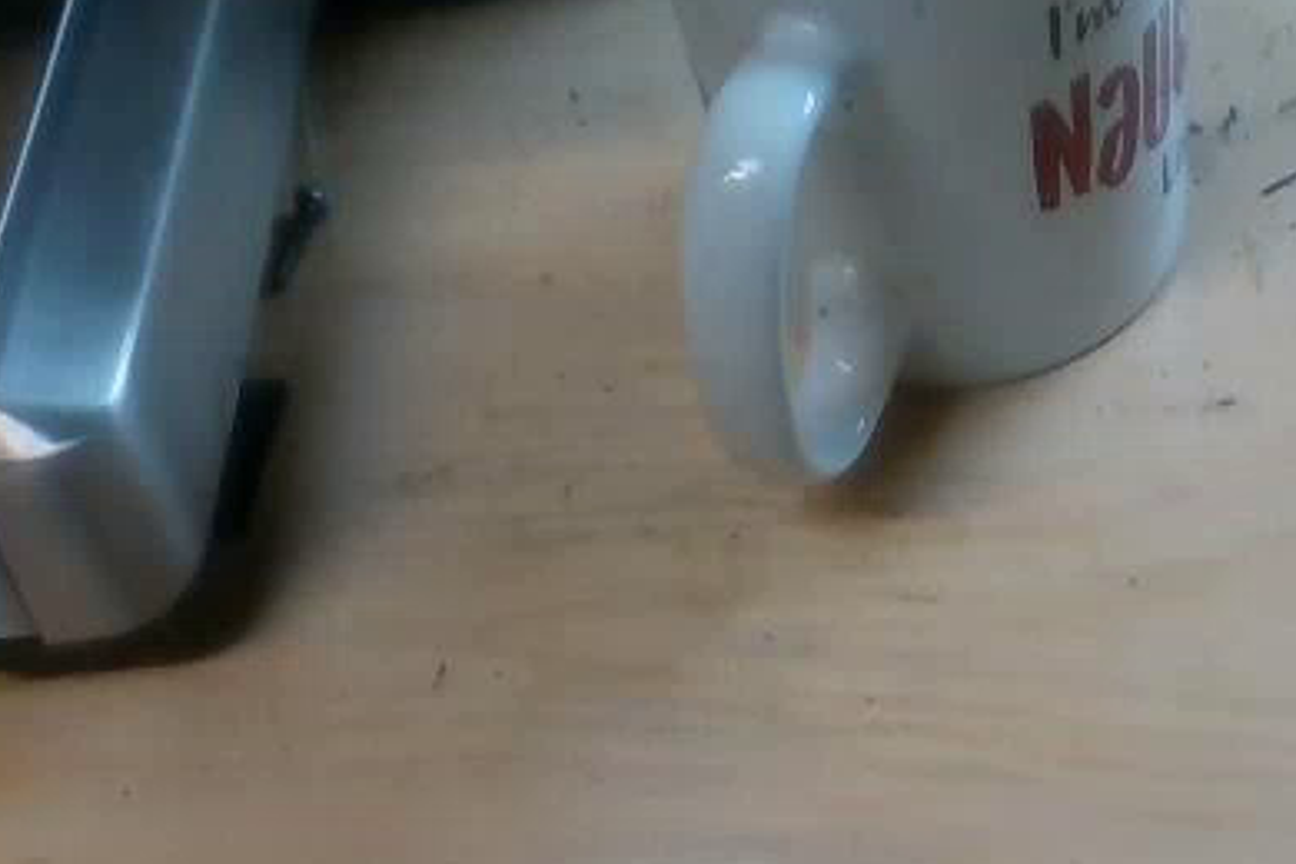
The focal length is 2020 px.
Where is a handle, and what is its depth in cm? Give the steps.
Position in the image: (799, 350)
Edges: (747, 61), (818, 480)
Apparent size = √((818 - 747)² + (480 - 61)²) = 425 px
Actual size ≈ 6.4 cm
Depth = focal length × actual size / apparent size = 2020 × 6.4 / 425 = 30.4 cm
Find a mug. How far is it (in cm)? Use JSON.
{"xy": [932, 11], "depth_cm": 28.4}
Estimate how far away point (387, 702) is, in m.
0.338
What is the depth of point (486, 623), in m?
0.344
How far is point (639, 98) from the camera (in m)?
0.407
